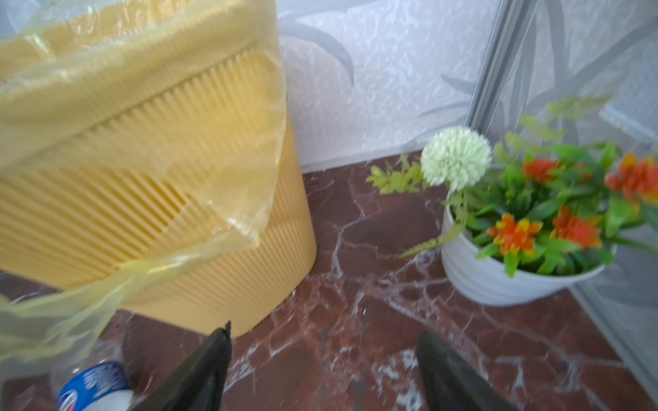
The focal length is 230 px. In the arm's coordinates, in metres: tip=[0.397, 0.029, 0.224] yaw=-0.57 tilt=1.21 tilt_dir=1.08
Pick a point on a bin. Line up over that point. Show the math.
Bin: pixel (142, 178)
Spot straight below the gripper: (355, 396)
Gap right in the image ≈ -0.084 m
Gap up in the image ≈ 0.065 m
Image right, in the arm's axes = (cos(yaw), sin(yaw)) = (cos(-0.57), sin(-0.57)) = (0.842, -0.540)
Image up, in the arm's axes = (-sin(yaw), cos(yaw)) = (0.540, 0.842)
Move = gap right × image right + gap up × image up = -0.084 × (0.842, -0.540) + 0.065 × (0.540, 0.842) = (-0.036, 0.100) m
Target = tip + move = (0.397, 0.029) + (-0.036, 0.100) = (0.361, 0.129) m
Length of the move = √((-0.036)² + 0.100²) = 0.106 m
Lined up to begin with (within 0.02 m)? 0.106 ≥ 0.02, so no
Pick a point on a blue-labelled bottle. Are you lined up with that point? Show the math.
Blue-labelled bottle: pixel (93, 388)
Spot straight below the gripper: (355, 396)
Gap right in the image ≈ -0.282 m
Gap up in the image ≈ 0.007 m
Image right, in the arm's axes = (cos(yaw), sin(yaw)) = (cos(-0.57), sin(-0.57)) = (0.842, -0.540)
Image up, in the arm's axes = (-sin(yaw), cos(yaw)) = (0.540, 0.842)
Move = gap right × image right + gap up × image up = -0.282 × (0.842, -0.540) + 0.007 × (0.540, 0.842) = (-0.234, 0.158) m
Target = tip + move = (0.397, 0.029) + (-0.234, 0.158) = (0.163, 0.187) m
Length of the move = √((-0.234)² + 0.158²) = 0.282 m
Lined up (within 0.02 m)? 0.282 ≥ 0.02, so no
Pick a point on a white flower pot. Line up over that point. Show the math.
White flower pot: pixel (499, 277)
Spot straight below the gripper: (355, 396)
Gap right in the image ≈ 0.141 m
Gap up in the image ≈ 0.068 m
Image right, in the arm's axes = (cos(yaw), sin(yaw)) = (cos(-0.57), sin(-0.57)) = (0.842, -0.540)
Image up, in the arm's axes = (-sin(yaw), cos(yaw)) = (0.540, 0.842)
Move = gap right × image right + gap up × image up = 0.141 × (0.842, -0.540) + 0.068 × (0.540, 0.842) = (0.155, -0.019) m
Target = tip + move = (0.397, 0.029) + (0.155, -0.019) = (0.552, 0.010) m
Length of the move = √(0.155² + (-0.019)²) = 0.156 m
Lined up to begin with (within 0.02 m)? 0.156 ≥ 0.02, so no
